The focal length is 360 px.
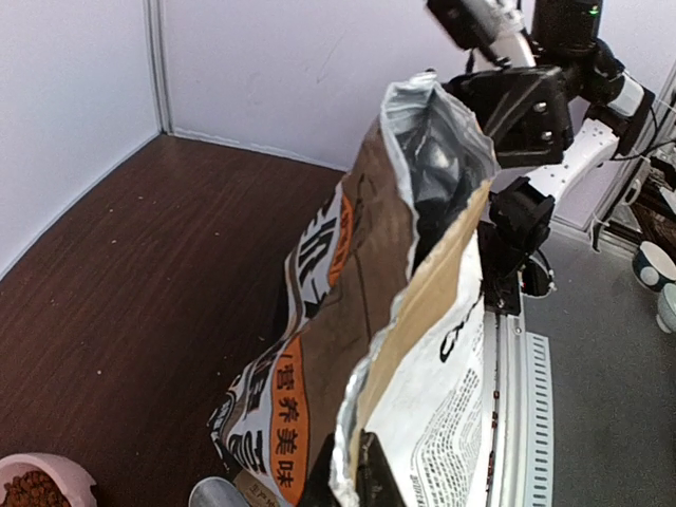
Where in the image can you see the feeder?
(42, 476)

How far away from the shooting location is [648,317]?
0.51 metres

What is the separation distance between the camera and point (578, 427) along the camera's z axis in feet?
1.18

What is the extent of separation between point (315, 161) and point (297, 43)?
9.96 inches

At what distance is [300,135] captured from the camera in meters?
0.71

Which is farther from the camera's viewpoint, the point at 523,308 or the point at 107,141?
the point at 107,141

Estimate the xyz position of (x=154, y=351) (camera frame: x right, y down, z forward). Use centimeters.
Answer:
(-22.8, 10.2, 37.1)

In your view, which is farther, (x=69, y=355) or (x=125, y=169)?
(x=125, y=169)

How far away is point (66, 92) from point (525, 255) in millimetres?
814

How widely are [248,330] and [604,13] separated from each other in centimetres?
73.8

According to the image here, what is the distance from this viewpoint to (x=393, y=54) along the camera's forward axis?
55.2 cm

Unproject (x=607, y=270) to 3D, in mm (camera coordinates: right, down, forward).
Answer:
(518, 13, 578)

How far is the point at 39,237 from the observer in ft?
1.50

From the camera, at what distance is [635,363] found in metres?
0.43

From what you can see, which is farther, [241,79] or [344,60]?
[241,79]

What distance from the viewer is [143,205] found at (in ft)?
1.77

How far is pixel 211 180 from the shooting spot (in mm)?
606

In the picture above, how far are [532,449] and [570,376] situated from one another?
0.13 m
